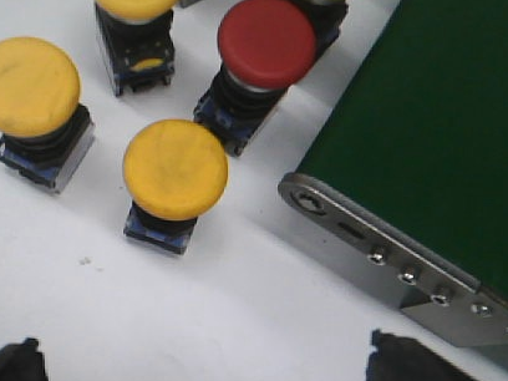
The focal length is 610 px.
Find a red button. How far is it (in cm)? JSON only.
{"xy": [267, 36], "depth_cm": 23.4}
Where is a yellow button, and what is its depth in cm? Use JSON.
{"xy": [25, 80], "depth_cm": 21.9}
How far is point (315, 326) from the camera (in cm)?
28.9
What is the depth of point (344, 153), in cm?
23.3
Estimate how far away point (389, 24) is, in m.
0.26
